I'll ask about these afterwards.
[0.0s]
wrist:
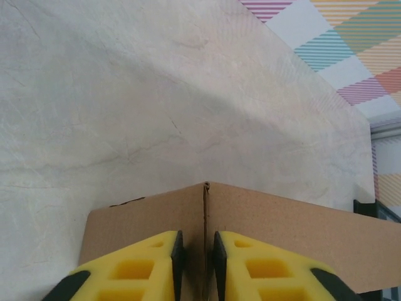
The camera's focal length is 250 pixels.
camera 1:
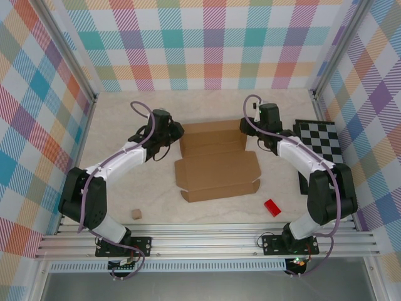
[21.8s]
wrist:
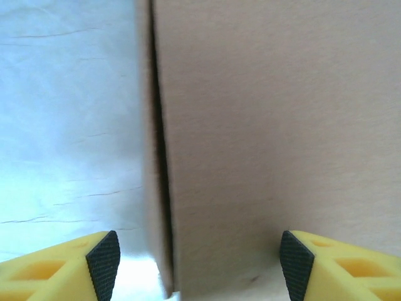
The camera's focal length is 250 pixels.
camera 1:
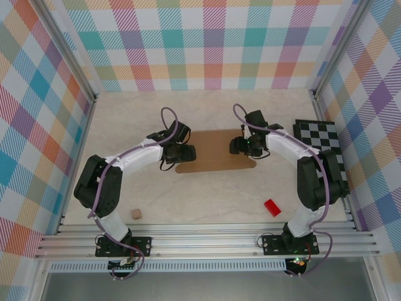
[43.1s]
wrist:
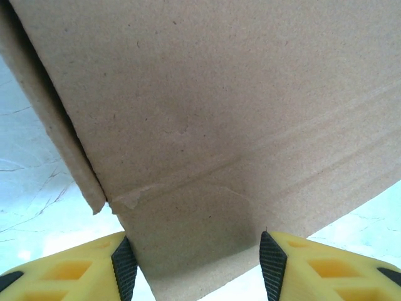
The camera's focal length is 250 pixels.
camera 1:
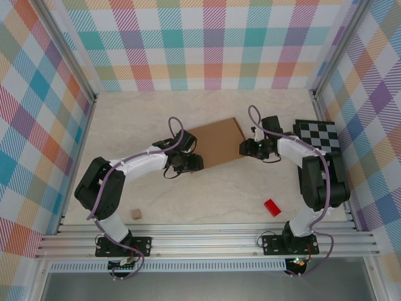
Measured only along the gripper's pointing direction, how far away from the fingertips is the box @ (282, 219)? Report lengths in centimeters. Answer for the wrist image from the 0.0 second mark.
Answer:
3.1
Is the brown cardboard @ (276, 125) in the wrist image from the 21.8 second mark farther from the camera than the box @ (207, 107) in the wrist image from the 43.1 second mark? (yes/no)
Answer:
yes
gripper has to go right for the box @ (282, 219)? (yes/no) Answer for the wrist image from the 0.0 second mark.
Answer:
yes
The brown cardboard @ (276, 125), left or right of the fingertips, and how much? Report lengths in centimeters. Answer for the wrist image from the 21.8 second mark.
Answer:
3.7 to the right
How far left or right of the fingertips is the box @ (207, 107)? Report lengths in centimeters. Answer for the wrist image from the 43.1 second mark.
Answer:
0.3 to the right
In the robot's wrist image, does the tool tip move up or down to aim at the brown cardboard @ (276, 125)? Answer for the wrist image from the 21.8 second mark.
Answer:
up
